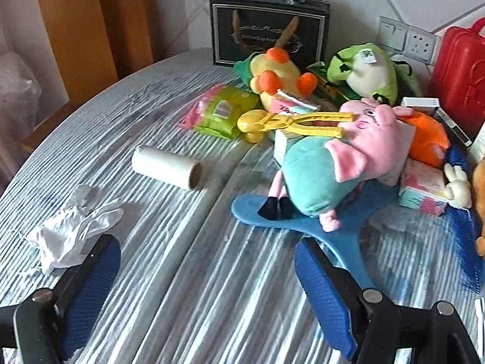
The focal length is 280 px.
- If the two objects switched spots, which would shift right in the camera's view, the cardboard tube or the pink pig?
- the cardboard tube
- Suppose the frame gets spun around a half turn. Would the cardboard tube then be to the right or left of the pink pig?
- right
